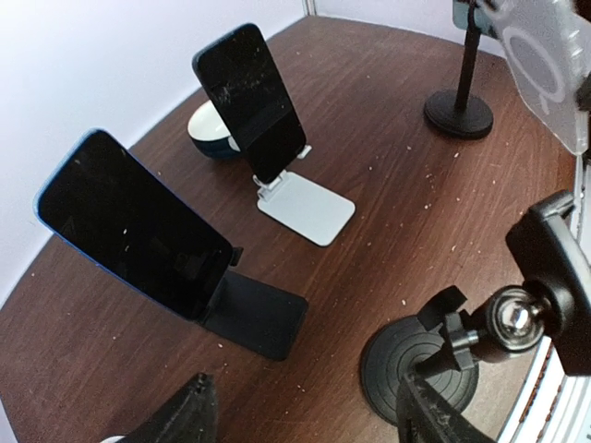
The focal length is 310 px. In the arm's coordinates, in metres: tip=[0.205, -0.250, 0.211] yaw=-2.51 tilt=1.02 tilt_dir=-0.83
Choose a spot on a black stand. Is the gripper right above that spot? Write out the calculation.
Black stand: pixel (251, 313)
Going straight down, the gripper lands at: (342, 404)
Gap right in the image ≈ -0.090 m
Gap up in the image ≈ 0.093 m
Image right, in the arm's axes = (cos(yaw), sin(yaw)) = (cos(-2.51), sin(-2.51)) = (-0.807, -0.590)
Image up, in the arm's axes = (-sin(yaw), cos(yaw)) = (0.590, -0.807)
Move = gap right × image right + gap up × image up = -0.090 × (-0.807, -0.590) + 0.093 × (0.590, -0.807) = (0.128, -0.022) m
Goal = tip + move = (0.205, -0.250) + (0.128, -0.022) = (0.333, -0.272) m
Length of the move = √(0.128² + (-0.022)²) = 0.130 m
Lined up (within 0.02 m)? 0.130 ≥ 0.02, so no
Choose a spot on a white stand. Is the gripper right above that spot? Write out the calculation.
White stand: pixel (310, 209)
Going straight down, the gripper lands at: (342, 404)
Gap right in the image ≈ -0.027 m
Gap up in the image ≈ 0.215 m
Image right, in the arm's axes = (cos(yaw), sin(yaw)) = (cos(-2.51), sin(-2.51)) = (-0.807, -0.590)
Image up, in the arm's axes = (-sin(yaw), cos(yaw)) = (0.590, -0.807)
Move = gap right × image right + gap up × image up = -0.027 × (-0.807, -0.590) + 0.215 × (0.590, -0.807) = (0.149, -0.158) m
Goal = tip + move = (0.205, -0.250) + (0.149, -0.158) = (0.354, -0.408) m
Length of the move = √(0.149² + (-0.158)²) = 0.217 m
Lined up (within 0.02 m)? 0.217 ≥ 0.02, so no
